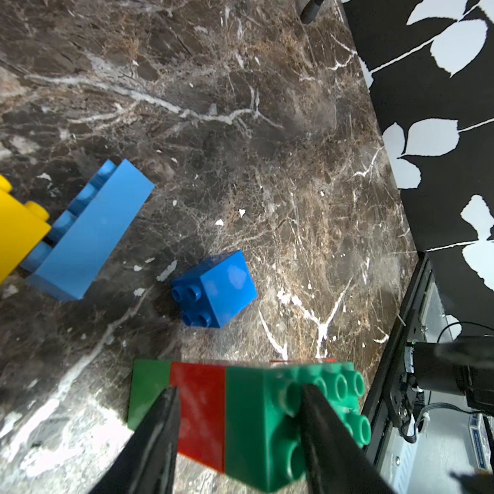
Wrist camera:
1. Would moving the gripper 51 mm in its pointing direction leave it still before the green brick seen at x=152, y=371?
No.
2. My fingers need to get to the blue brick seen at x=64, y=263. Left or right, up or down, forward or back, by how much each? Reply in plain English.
69 mm left, 29 mm up and 35 mm forward from the fingertips.
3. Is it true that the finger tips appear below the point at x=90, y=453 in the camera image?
No.
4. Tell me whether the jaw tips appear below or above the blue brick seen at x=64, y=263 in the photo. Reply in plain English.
In the photo, the jaw tips are below the blue brick seen at x=64, y=263.
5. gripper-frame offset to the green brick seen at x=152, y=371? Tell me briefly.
It's 42 mm left, 31 mm down and 34 mm forward.
